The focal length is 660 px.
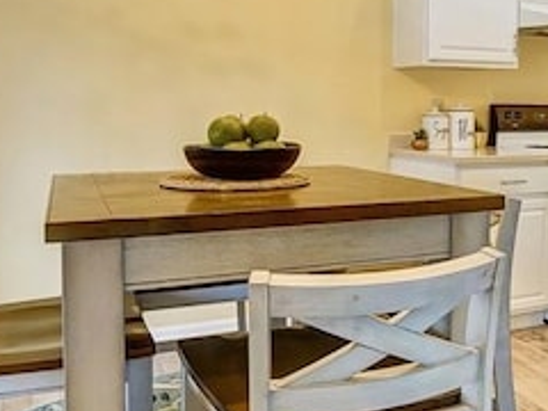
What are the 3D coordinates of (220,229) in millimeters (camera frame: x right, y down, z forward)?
(-97, 41, 1329)

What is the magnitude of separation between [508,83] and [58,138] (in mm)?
2479

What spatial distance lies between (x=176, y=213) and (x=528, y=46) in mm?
3167

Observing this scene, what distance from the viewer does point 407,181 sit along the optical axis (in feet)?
6.05

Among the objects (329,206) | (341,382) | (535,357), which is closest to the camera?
(341,382)

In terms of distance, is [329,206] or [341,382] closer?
[341,382]

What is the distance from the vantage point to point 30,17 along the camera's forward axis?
2978 mm

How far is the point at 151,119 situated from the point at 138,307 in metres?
1.63

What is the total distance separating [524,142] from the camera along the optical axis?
366cm

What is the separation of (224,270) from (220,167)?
1.40 feet

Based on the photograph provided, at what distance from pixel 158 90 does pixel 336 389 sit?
2327 mm

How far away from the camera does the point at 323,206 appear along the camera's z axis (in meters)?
1.37

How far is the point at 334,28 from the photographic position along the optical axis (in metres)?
3.39

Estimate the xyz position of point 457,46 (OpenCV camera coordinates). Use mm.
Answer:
(964, -829, 3270)

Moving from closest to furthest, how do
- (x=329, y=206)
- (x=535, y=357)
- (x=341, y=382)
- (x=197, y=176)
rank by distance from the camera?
(x=341, y=382)
(x=329, y=206)
(x=197, y=176)
(x=535, y=357)

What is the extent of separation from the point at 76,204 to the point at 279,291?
2.19 feet

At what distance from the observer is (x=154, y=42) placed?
3.12m

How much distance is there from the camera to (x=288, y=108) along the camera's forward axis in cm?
335

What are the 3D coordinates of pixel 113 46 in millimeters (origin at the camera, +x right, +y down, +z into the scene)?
(-721, -738, 3079)

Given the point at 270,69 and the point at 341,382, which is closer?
the point at 341,382

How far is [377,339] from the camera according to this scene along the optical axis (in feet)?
3.45

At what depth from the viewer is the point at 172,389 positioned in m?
2.83
